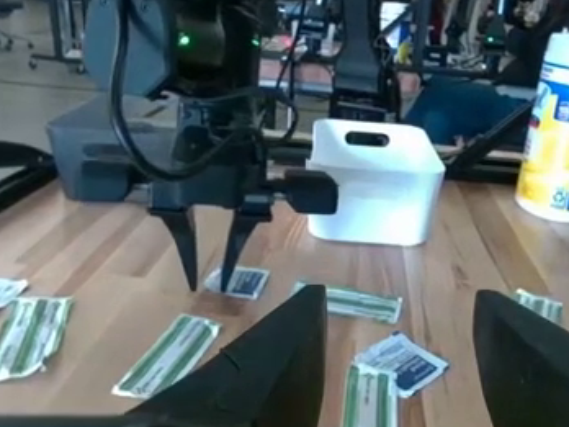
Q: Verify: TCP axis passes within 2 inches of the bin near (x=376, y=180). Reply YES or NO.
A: NO
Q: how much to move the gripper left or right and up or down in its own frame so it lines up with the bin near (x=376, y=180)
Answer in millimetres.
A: right by 1, down by 80
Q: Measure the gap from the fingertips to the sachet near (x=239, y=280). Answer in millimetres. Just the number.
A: 368
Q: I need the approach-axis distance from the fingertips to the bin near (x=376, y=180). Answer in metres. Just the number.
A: 0.399
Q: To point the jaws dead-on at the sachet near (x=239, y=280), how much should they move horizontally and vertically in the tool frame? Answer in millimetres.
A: left by 118, down by 146
